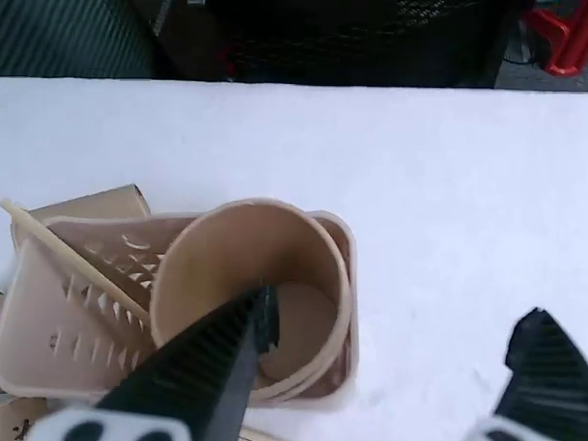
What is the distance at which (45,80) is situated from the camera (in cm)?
46.5

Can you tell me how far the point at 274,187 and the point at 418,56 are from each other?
0.373 meters

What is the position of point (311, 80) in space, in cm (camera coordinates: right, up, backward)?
(2.7, 21.6, -67.3)

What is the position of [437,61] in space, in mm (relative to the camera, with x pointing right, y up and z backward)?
(206, 228, -625)

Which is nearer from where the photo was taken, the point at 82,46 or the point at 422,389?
the point at 422,389

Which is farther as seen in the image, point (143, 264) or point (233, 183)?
point (233, 183)

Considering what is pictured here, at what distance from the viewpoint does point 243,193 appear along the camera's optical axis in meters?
0.376

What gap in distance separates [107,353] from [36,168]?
0.270 meters

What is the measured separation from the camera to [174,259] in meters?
0.182

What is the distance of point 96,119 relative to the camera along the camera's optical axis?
0.433m

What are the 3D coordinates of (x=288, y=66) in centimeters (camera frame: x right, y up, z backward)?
(-0.9, 23.2, -65.6)

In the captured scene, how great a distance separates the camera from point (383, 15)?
567 millimetres

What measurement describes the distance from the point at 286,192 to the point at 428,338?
161 mm

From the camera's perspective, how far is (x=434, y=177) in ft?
1.167

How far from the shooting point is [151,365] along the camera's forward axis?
3.71 inches

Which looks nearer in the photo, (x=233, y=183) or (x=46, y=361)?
(x=46, y=361)

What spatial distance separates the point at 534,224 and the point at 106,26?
1.091 m

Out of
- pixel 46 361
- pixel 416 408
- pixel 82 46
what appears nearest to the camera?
pixel 46 361

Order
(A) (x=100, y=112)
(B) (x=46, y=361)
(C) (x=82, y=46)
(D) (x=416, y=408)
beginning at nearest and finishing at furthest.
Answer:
(B) (x=46, y=361) < (D) (x=416, y=408) < (A) (x=100, y=112) < (C) (x=82, y=46)

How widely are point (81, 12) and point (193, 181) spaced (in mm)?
838

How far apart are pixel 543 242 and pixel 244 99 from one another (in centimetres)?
28.2

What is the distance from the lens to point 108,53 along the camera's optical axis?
109.4 cm

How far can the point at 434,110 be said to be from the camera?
38.0cm
